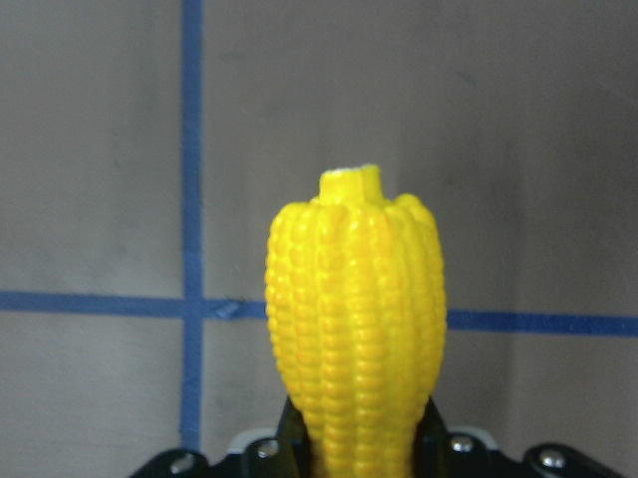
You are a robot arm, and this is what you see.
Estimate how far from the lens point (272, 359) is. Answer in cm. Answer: Roughly 22.8 cm from the viewpoint.
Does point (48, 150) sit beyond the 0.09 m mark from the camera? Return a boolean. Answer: true
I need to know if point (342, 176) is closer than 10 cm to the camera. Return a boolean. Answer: false
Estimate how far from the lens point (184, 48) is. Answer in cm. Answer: Point (184, 48) sits about 22.0 cm away.
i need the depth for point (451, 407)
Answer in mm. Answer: The depth is 227 mm.
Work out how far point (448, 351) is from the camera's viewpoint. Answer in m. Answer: Estimated at 0.226 m.
